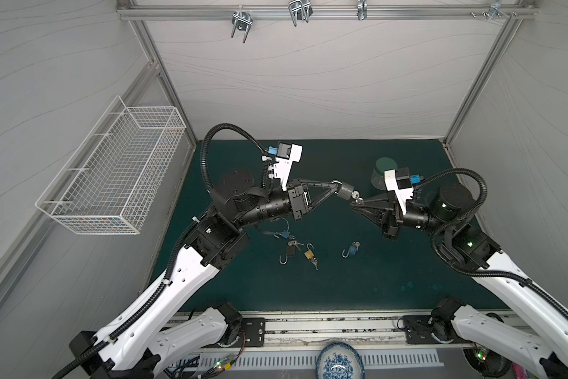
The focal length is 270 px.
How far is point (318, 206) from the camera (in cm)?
52.9
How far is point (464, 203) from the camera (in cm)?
48.2
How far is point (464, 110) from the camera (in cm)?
112.2
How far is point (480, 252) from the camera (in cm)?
49.6
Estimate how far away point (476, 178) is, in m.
0.420
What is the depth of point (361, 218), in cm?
58.5
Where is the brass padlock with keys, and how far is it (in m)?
(309, 255), 0.892 m
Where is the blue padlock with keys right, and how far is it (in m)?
(353, 249), 0.903 m
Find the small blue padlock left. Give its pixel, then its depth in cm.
(285, 234), 94.0 cm
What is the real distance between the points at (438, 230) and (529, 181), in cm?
53.8
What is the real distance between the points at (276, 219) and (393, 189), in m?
0.235
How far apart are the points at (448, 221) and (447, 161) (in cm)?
76.6
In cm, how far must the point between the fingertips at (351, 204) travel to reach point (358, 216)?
2.9
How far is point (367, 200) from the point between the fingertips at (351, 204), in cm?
3.5
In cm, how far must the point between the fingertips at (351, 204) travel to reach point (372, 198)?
4.7
